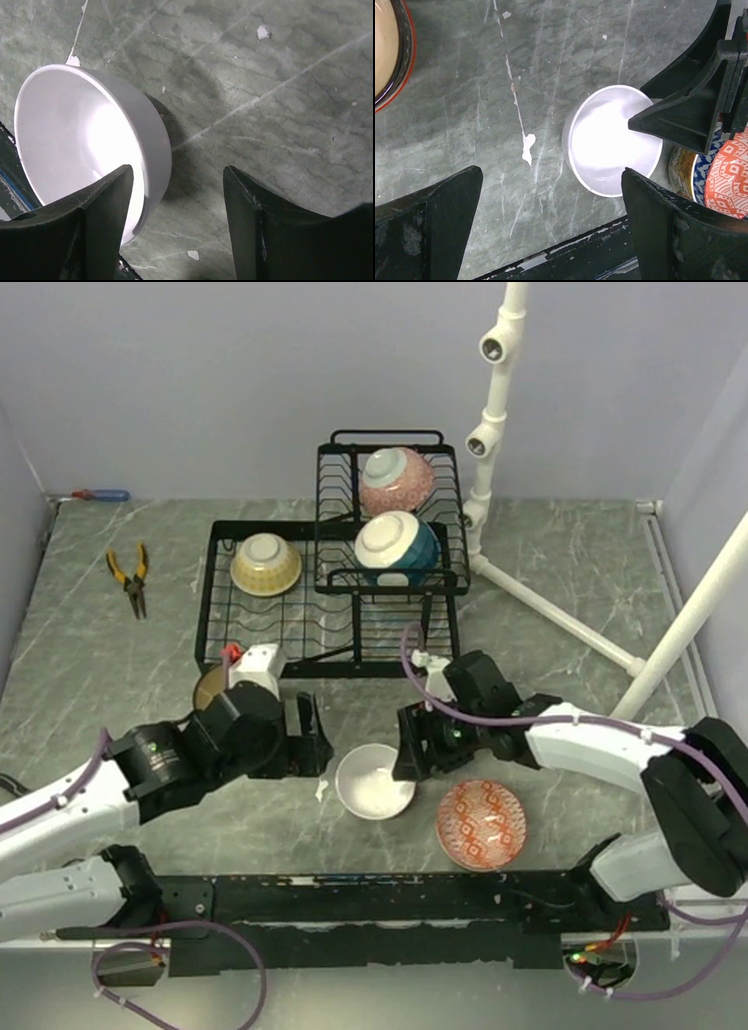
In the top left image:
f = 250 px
What depth does the camera see the surface at <155, 89> at?
=> About 167 millimetres.
How far away does the surface at <372, 151> sit from the point where this was shot?
=> About 118 millimetres.
If you stretched a string from the surface at <49, 48> straight to the white bowl at pixel <75, 146>, how long would it be?
=> About 86 millimetres.
Is the gap between the camera and the surface at <49, 48> smaller than 100 millimetres?
=> Nope.
Camera distance of the white bowl at pixel <75, 146>?
=> About 196 millimetres.
depth of the surface at <183, 169>
=> About 175 millimetres.
Looking at this photo, what's the depth of the surface at <164, 132>?
=> About 146 millimetres.
